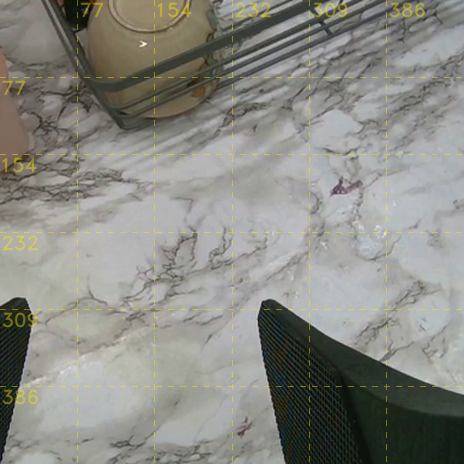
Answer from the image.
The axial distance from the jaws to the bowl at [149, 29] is 24 cm.
